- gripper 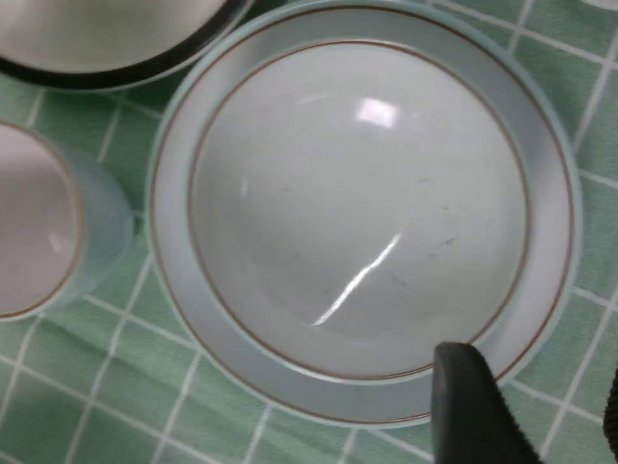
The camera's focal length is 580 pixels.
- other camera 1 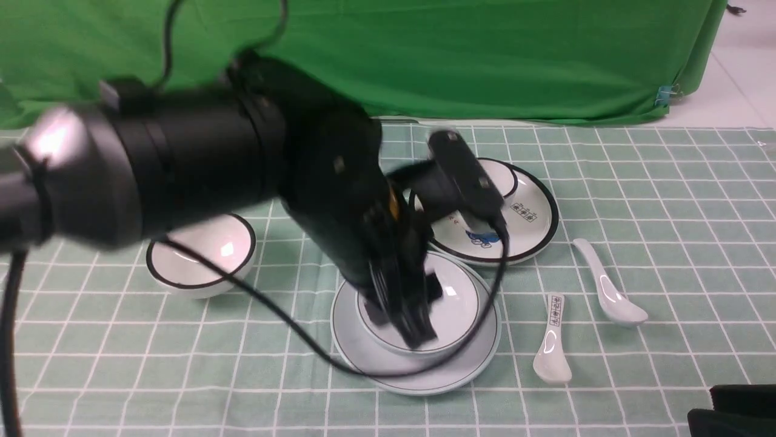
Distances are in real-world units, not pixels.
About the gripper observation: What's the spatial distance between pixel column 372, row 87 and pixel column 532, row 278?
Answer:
About 10.5 centimetres.
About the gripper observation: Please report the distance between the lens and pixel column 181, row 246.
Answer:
About 25.5 centimetres from the camera.
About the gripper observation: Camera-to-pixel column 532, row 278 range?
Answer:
Estimated at 23.9 centimetres.
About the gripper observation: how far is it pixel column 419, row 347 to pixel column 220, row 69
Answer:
I'd say 14.6 centimetres.
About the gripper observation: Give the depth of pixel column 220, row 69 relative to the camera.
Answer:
Maybe 24.9 centimetres.
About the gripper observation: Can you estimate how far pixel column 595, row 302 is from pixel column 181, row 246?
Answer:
That's roughly 17.9 centimetres.
